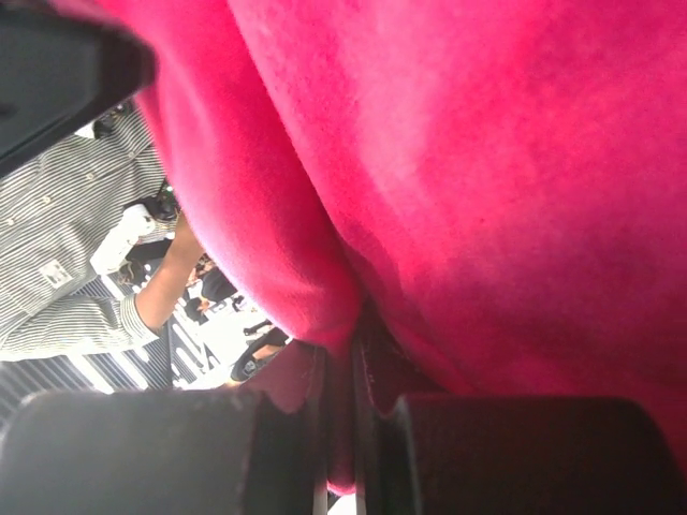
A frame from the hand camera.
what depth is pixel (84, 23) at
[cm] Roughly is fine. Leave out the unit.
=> 9
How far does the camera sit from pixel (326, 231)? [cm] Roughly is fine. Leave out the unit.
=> 10
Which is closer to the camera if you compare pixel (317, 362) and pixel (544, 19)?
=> pixel (544, 19)
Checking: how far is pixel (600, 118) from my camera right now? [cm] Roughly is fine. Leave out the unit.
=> 7
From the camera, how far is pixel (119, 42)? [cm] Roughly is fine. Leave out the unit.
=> 10
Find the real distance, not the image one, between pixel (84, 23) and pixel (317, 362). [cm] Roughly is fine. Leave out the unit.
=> 9
